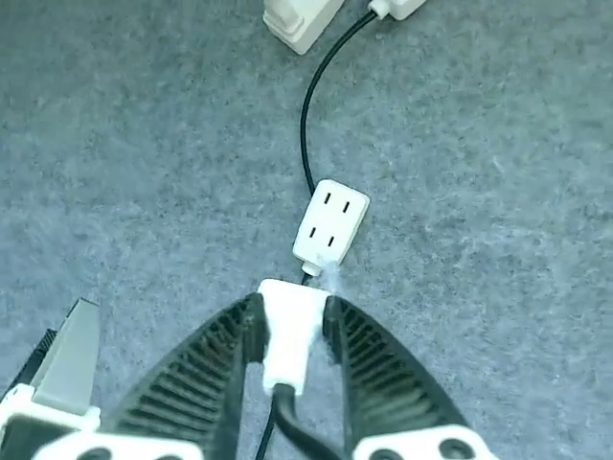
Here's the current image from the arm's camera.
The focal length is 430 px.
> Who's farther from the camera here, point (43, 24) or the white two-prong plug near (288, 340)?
point (43, 24)
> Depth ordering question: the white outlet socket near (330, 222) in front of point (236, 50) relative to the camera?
yes
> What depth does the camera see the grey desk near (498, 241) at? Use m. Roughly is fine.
0.24
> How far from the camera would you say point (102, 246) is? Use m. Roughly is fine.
0.32
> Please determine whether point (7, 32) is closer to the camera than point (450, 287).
no
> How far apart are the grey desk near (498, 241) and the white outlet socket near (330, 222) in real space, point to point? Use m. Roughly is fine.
0.09
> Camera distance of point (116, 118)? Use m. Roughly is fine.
0.32
